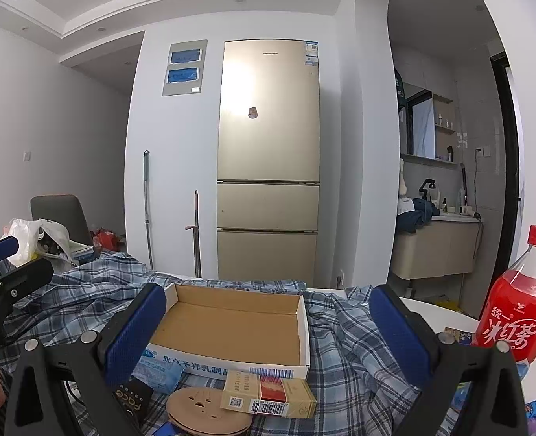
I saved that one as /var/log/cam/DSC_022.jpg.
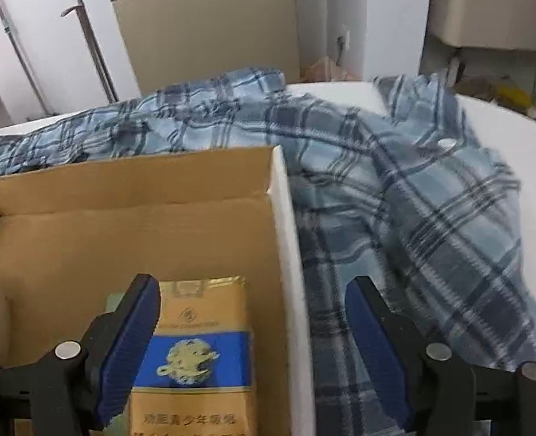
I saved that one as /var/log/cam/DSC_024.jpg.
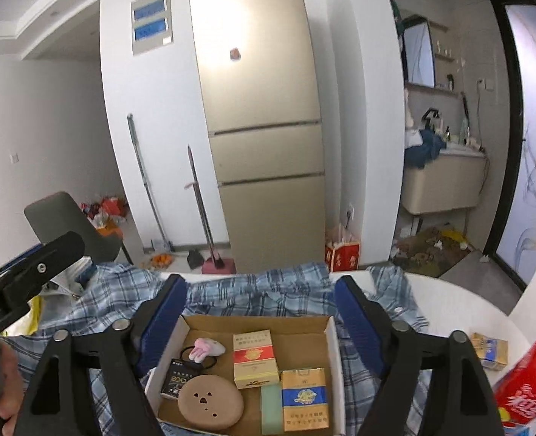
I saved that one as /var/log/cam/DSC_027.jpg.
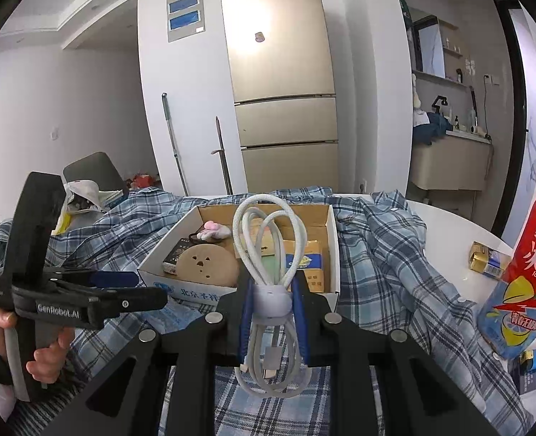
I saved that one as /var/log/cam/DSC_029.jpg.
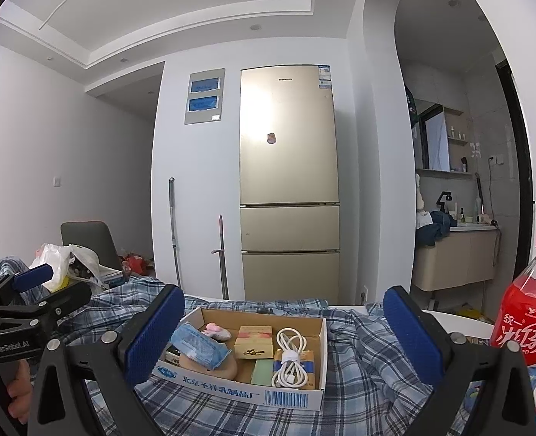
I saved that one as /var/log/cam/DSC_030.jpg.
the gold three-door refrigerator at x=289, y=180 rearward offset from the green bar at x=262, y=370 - 0.93 metres
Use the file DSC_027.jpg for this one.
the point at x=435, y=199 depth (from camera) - 1.21 metres
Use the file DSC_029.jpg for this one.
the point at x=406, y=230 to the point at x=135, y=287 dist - 0.31 metres
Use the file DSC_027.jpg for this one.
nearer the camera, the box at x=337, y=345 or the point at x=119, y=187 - The box at x=337, y=345
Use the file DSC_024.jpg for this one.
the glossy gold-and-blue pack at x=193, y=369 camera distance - 0.14 metres
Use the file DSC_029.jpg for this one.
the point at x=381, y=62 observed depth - 0.87 metres
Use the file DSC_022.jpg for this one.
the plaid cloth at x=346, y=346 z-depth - 0.29 metres
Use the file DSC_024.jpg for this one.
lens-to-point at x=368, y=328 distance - 0.09 metres
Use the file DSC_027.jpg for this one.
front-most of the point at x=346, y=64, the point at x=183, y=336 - The point at x=183, y=336
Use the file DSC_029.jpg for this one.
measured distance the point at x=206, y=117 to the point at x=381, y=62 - 1.30 metres
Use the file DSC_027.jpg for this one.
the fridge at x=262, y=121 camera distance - 0.97 metres
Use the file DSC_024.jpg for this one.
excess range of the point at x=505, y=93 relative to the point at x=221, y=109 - 1.27 metres
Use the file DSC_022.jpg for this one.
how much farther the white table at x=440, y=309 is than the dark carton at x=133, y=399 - 0.23 metres
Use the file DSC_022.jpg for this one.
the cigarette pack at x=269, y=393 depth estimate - 0.18 metres
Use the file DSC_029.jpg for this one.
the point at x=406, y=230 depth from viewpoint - 0.26 metres
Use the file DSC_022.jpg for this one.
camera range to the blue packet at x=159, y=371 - 0.21 metres
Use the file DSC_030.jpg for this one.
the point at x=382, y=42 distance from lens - 1.13 metres
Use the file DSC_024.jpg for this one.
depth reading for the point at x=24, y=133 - 0.32 metres
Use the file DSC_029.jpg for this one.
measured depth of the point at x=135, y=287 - 0.14 metres
